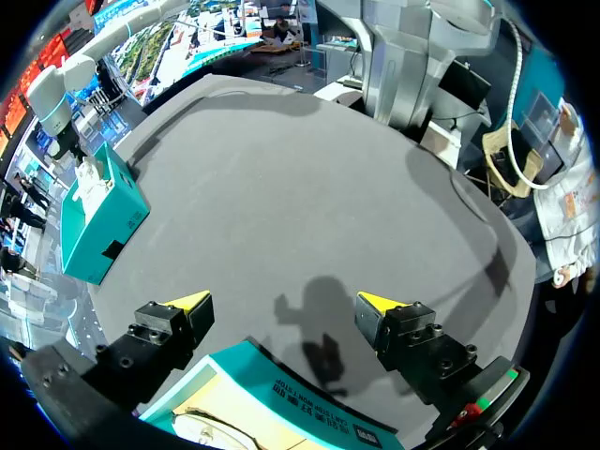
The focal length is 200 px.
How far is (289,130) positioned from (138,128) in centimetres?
77.7

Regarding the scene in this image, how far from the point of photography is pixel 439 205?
0.360 meters

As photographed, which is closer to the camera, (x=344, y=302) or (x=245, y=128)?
(x=344, y=302)

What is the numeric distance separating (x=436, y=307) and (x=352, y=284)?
0.183 metres

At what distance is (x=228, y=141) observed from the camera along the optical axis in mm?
496

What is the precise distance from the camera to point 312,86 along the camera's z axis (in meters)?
1.959

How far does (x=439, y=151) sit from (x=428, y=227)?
64.0 cm

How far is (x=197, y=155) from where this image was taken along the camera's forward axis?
49.0cm

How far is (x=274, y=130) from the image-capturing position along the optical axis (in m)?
0.493

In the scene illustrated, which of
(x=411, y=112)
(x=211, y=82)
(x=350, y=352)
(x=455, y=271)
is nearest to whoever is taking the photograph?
(x=350, y=352)

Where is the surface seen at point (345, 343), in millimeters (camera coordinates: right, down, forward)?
(88, 200, 278)

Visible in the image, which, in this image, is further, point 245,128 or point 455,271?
point 245,128

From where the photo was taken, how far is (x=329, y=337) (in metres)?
0.285

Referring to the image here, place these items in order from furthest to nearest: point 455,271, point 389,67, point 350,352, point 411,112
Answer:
point 411,112 → point 389,67 → point 455,271 → point 350,352

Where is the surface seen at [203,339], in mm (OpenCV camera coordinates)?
(-165, 216, 295)

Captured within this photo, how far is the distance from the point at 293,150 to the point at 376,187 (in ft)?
0.694

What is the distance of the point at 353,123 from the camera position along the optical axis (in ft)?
1.587

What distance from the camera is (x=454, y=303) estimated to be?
0.272 meters

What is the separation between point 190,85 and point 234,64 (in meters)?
2.928

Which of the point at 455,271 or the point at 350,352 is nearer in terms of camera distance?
the point at 350,352

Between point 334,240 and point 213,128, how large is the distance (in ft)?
1.611

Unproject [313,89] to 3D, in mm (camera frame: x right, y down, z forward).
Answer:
(242, -1559, 1923)

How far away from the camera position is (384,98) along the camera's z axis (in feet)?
2.089
